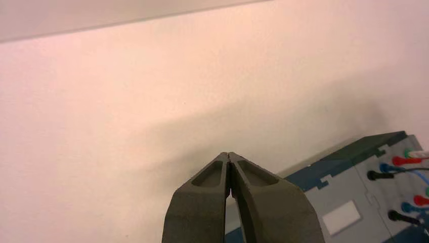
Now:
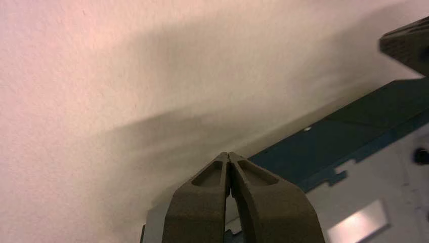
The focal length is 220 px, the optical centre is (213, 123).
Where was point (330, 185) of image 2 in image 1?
[318, 188]
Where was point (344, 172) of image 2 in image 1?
[326, 181]
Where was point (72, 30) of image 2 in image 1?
[175, 110]
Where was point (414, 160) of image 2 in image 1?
[368, 177]
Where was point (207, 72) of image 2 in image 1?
[245, 131]
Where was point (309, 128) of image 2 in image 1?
[310, 165]
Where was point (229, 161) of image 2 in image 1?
on the gripper
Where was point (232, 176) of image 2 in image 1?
on the gripper
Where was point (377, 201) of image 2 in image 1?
[351, 202]
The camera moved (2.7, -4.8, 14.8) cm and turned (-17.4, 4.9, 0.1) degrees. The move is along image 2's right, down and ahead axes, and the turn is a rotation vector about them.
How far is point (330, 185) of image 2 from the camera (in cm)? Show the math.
In image 1: (318, 188)
Lens distortion: small
Corrected for the turn = (318, 188) rotated by (17.4, -4.9, -0.1) degrees = (292, 118)
Disparity in y = 118 - 185 = -67 px
Pixels from centre = 118 - 123 = -5 px
Depth = (focal length * move down - pixels from centre * move ahead) / disparity = (220 * (-4.8) - (-5) * 14.8) / (-67) = (-1056 - (-74)) / (-67) = -982 / (-67) = 14.7 cm
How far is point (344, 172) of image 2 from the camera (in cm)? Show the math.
In image 1: (326, 181)
Lens distortion: small
Corrected for the turn = (326, 181) rotated by (17.4, -4.9, -0.1) degrees = (300, 112)
Disparity in y = 112 - 172 = -60 px
Pixels from centre = 112 - 123 = -11 px
Depth = (focal length * move down - pixels from centre * move ahead) / disparity = (220 * (-4.8) - (-11) * 14.8) / (-60) = (-1056 - (-162.8)) / (-60) = -893.2 / (-60) = 14.9 cm
